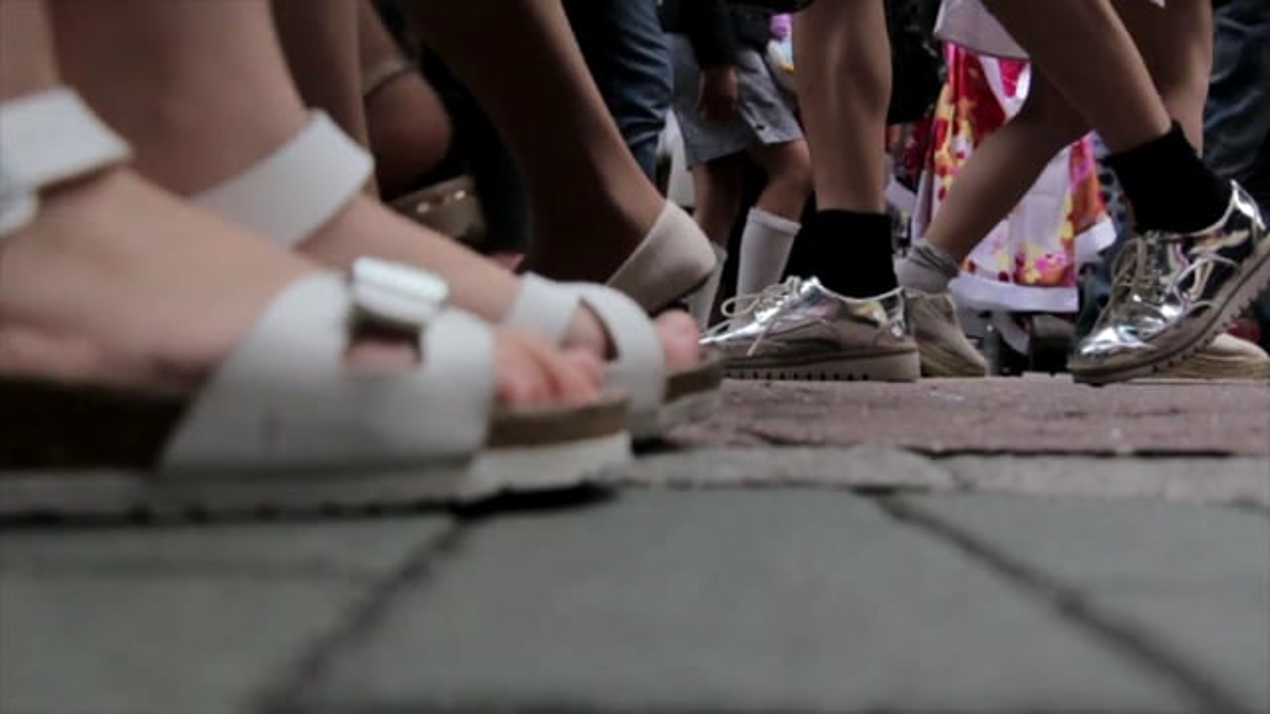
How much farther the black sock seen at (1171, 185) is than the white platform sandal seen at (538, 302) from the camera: eighty-six centimetres.
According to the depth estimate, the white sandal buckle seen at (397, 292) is one hundred two centimetres from the camera.
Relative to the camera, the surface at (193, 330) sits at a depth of one hundred centimetres.
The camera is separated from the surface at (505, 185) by one hundred eighty-eight centimetres.
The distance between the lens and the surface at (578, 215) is one hundred fifty-one centimetres.
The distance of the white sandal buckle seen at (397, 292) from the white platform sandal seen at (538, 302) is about eighteen centimetres.
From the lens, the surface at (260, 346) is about ninety-nine centimetres away.
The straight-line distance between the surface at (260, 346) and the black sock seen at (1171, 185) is one hundred twenty-three centimetres.
